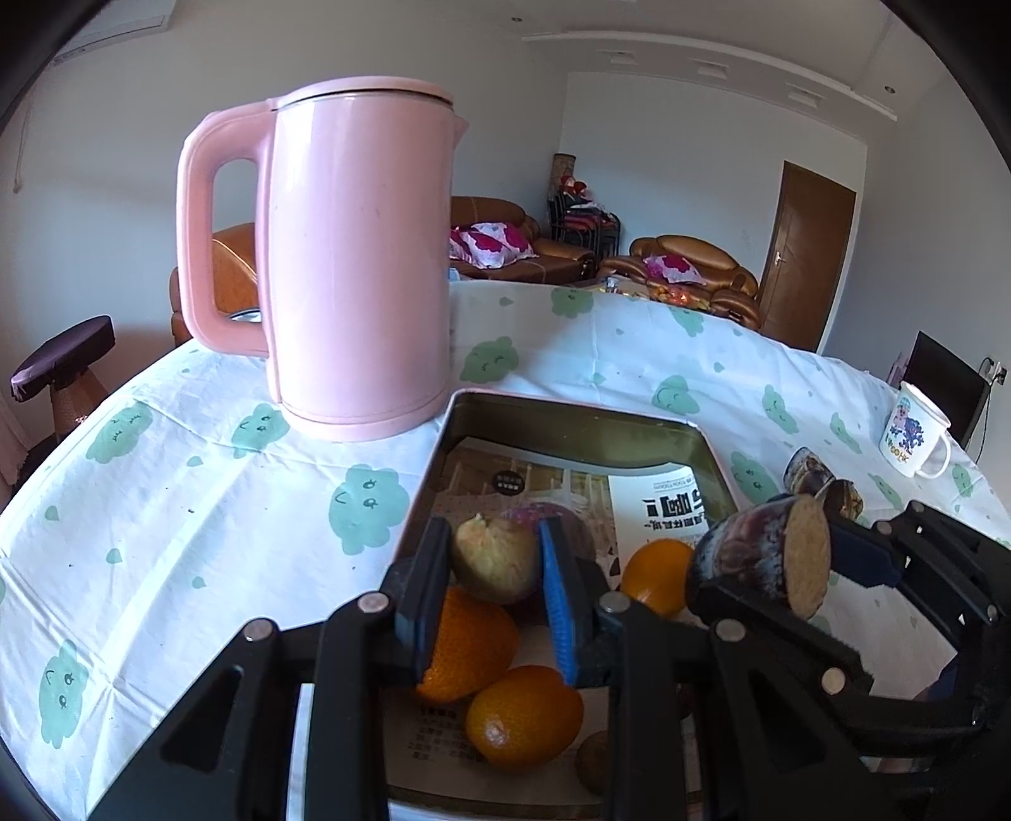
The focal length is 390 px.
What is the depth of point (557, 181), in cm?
372.9
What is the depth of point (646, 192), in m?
3.414
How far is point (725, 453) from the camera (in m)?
0.272
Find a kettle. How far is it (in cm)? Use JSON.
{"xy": [352, 158], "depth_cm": 15.7}
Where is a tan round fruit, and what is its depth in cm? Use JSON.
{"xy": [496, 554], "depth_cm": 10.3}
